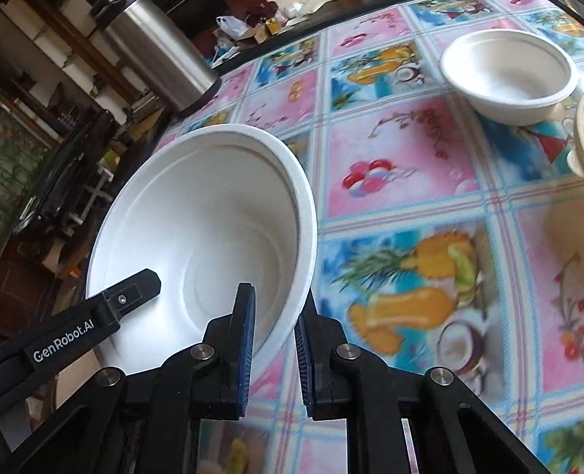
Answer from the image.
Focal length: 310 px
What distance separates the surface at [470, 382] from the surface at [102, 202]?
Looks like 2764mm.
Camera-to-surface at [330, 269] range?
I'd say 230mm.
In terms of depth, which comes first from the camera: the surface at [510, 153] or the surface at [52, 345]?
It's the surface at [52, 345].
